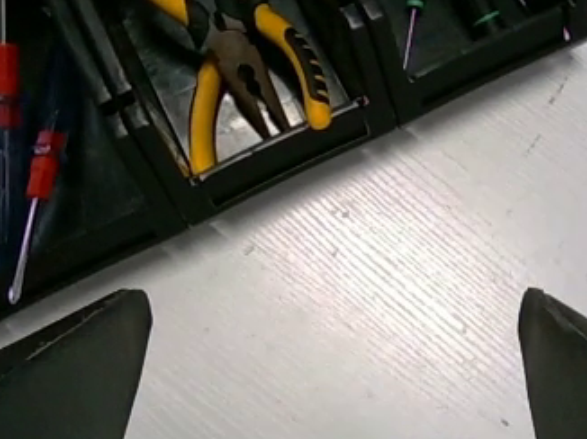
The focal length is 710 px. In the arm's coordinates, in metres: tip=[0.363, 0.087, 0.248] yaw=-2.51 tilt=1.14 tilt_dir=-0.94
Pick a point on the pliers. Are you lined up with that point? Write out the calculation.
Pliers: pixel (231, 65)
Spot straight below the gripper: (347, 371)
Offset right in the picture ≈ -0.062 m
Offset up in the picture ≈ 0.156 m
Picture right, in the arm's axes = (cos(yaw), sin(yaw)) = (cos(-2.51), sin(-2.51)) = (-0.807, -0.590)
Picture up, in the arm's axes = (-sin(yaw), cos(yaw)) = (0.590, -0.807)
Move = offset right × picture right + offset up × picture up = -0.062 × (-0.807, -0.590) + 0.156 × (0.590, -0.807) = (0.142, -0.089) m
New position = tip + move = (0.363, 0.087) + (0.142, -0.089) = (0.505, -0.002) m
Distance to move = √(0.142² + (-0.089)²) = 0.168 m
Lined up (within 0.02 m)? 0.168 ≥ 0.02, so no
